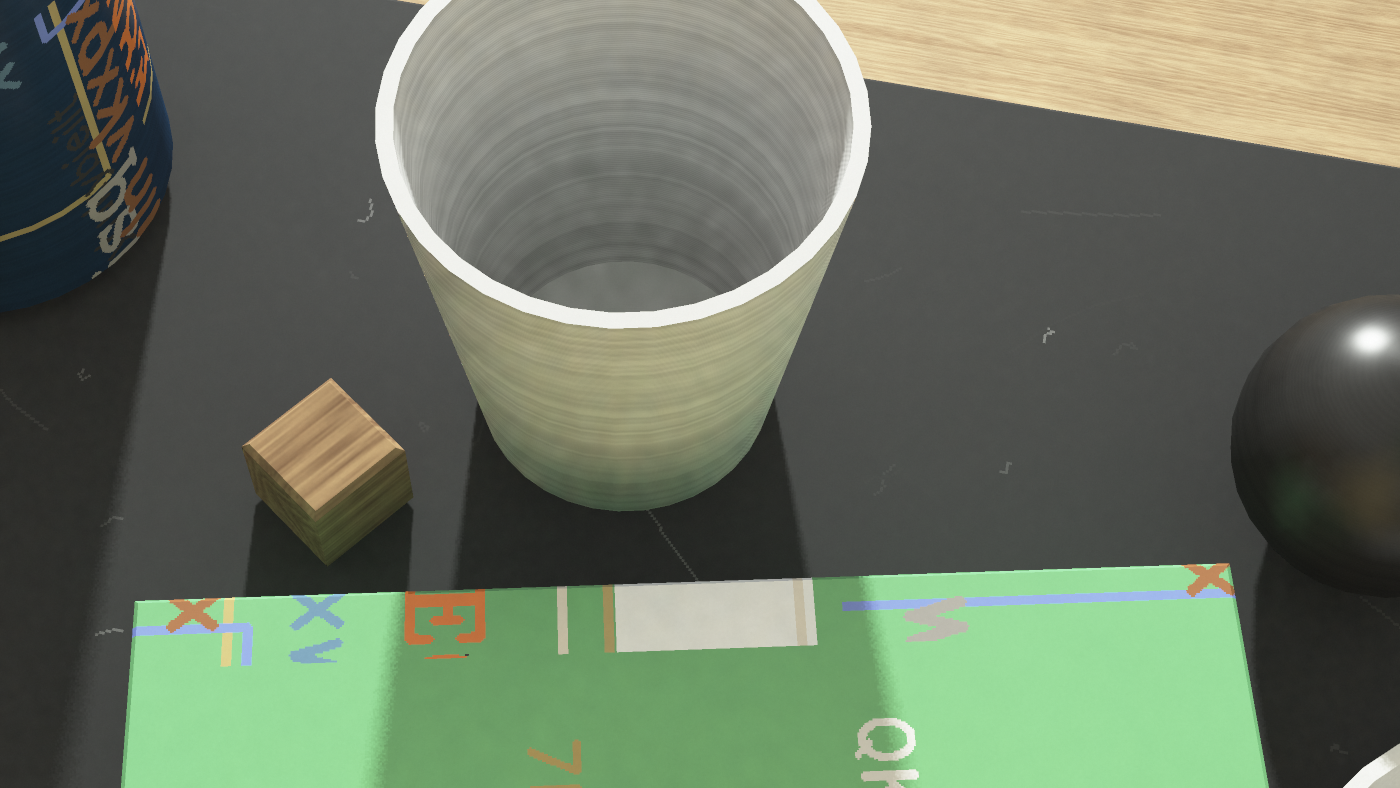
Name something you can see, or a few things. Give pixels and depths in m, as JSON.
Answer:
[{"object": "cup", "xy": [623, 217], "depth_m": 0.476}]

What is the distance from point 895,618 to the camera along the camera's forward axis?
41.4cm

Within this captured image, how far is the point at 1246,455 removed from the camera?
43.5 centimetres

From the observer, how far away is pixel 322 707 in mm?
403

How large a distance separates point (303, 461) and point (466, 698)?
0.064m

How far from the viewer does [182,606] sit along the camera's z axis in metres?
0.412

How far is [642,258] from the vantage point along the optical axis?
19.12 inches

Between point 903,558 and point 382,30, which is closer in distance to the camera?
point 903,558

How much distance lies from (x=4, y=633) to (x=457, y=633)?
0.318 feet

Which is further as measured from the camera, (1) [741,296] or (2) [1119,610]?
(2) [1119,610]

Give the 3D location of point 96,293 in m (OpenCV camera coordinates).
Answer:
(-0.124, -0.021, 0.485)

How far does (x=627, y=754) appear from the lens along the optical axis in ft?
1.314

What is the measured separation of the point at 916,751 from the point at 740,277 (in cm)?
11.4

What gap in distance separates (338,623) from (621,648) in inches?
1.95

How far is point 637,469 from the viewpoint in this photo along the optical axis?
1.446 feet

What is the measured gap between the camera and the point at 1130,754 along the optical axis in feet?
1.322

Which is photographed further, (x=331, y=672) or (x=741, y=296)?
(x=331, y=672)

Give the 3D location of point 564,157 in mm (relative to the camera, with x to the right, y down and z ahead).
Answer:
(-26, -46, 458)
